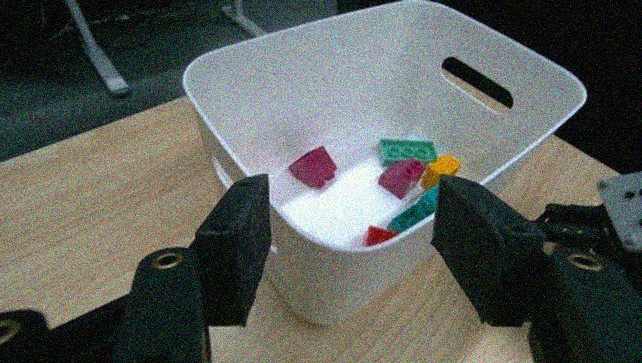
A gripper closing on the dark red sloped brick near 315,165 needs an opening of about 4.0 cm.
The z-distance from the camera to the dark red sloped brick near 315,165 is 33.0 cm.
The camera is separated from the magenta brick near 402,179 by 32.5 cm.
